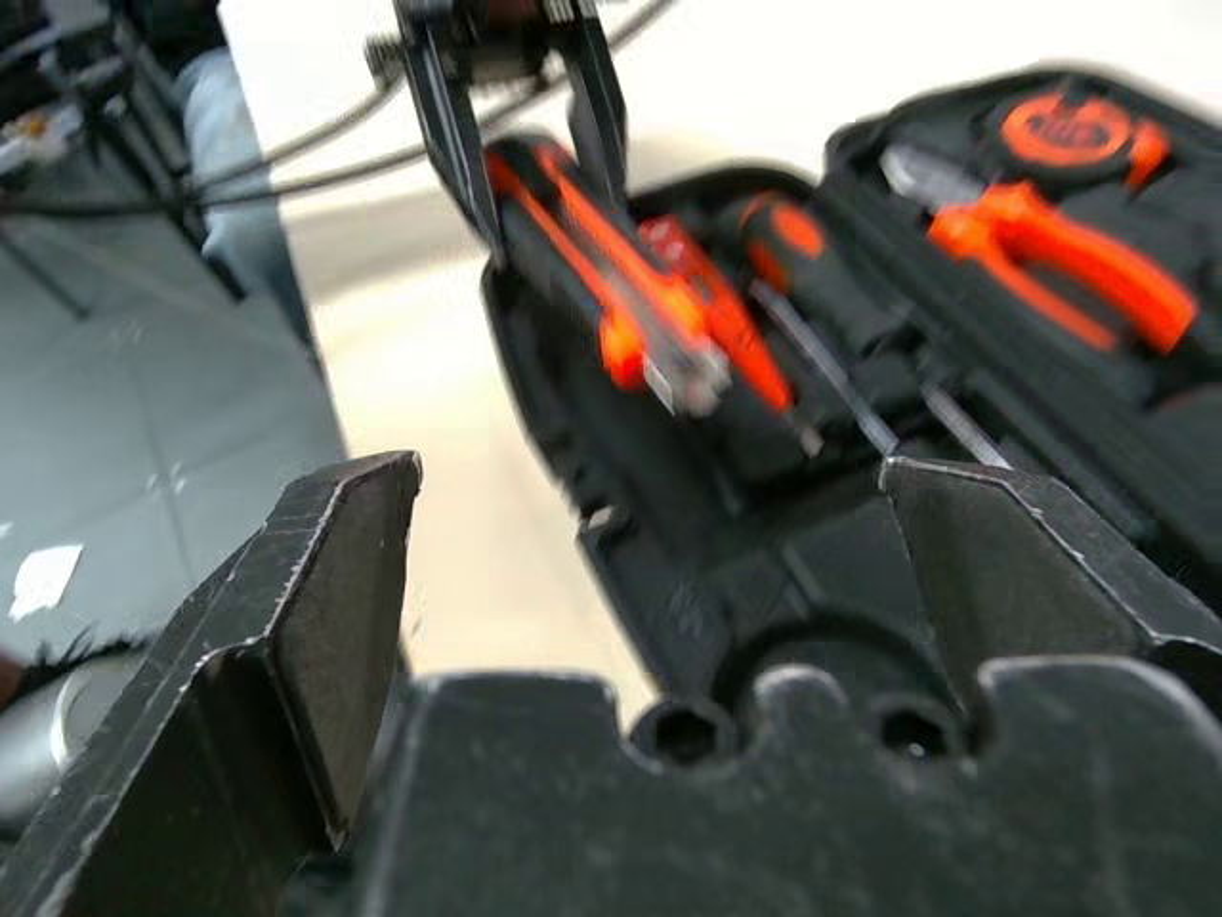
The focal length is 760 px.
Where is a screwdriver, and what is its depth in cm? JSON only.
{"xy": [569, 243], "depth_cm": 22.8}
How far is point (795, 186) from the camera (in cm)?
29.8
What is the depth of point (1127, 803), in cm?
4.3
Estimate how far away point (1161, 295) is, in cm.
23.7
